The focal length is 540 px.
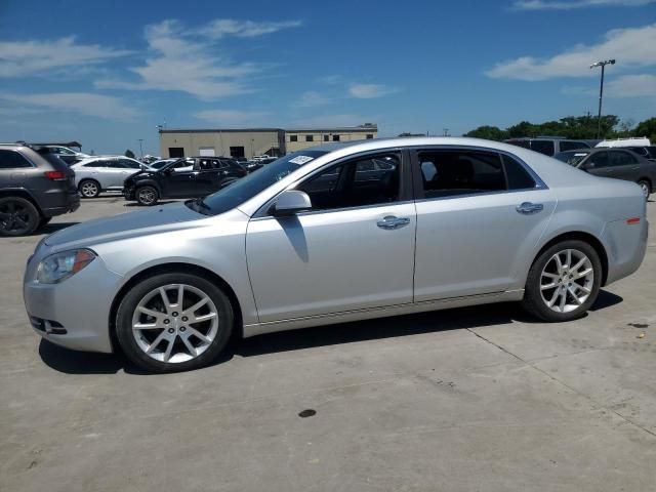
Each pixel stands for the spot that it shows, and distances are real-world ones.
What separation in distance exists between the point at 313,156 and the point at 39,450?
2626 millimetres

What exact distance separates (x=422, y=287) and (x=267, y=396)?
1460mm

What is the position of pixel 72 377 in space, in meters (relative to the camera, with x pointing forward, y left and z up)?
(3.68, 1.75, -0.90)

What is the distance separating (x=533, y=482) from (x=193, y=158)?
17.3 meters

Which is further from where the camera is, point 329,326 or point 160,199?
point 160,199

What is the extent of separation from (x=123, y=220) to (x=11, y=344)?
55.1 inches

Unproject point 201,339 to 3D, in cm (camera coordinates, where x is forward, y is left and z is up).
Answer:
(372, 87, -65)

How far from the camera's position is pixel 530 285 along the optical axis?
434 cm

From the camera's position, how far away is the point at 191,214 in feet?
13.3

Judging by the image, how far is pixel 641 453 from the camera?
262 centimetres

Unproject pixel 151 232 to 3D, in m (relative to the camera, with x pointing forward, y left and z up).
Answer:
(3.65, 1.20, 0.09)

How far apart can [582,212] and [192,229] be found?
307 centimetres

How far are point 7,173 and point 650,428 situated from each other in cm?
1038

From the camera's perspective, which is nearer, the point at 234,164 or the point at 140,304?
the point at 140,304

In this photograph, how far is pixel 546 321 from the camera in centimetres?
448

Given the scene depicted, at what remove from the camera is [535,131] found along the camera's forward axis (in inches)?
3024

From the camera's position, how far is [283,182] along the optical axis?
3910 mm

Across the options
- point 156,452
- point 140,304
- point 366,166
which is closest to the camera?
point 156,452

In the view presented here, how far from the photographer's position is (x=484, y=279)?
4211mm

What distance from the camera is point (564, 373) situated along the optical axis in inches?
139

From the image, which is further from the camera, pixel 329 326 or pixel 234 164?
pixel 234 164

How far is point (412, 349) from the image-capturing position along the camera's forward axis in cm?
401

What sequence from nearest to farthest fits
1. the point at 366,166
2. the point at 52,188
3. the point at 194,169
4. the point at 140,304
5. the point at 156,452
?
the point at 156,452
the point at 140,304
the point at 366,166
the point at 52,188
the point at 194,169
